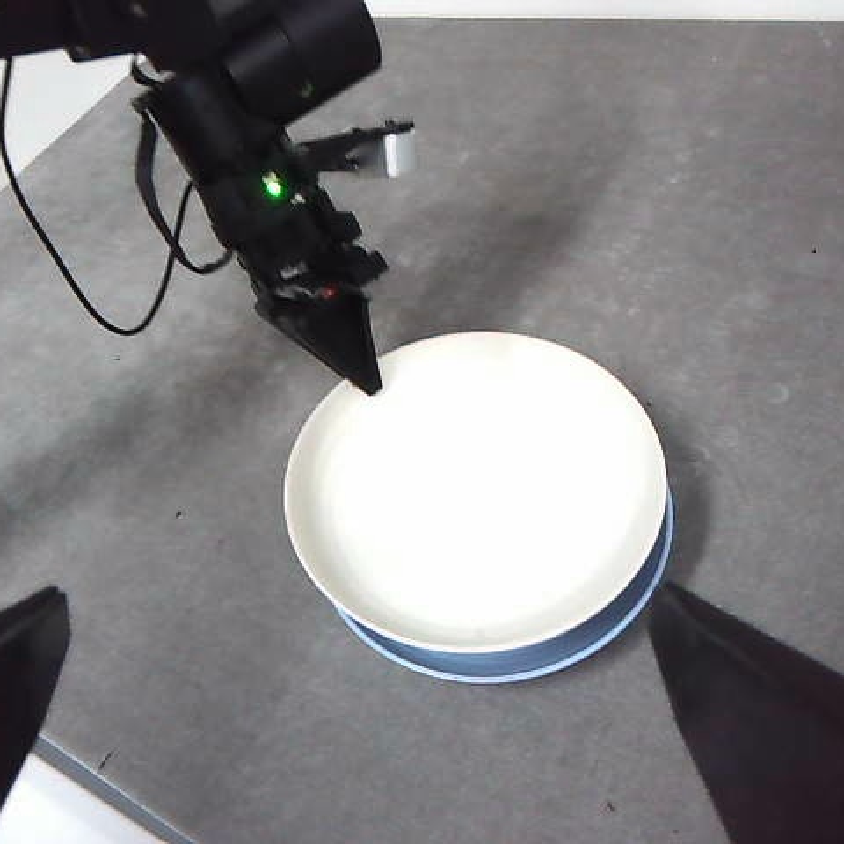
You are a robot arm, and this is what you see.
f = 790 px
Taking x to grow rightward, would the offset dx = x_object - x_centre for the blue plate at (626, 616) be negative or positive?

positive

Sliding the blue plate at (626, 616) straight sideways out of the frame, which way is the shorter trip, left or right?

right

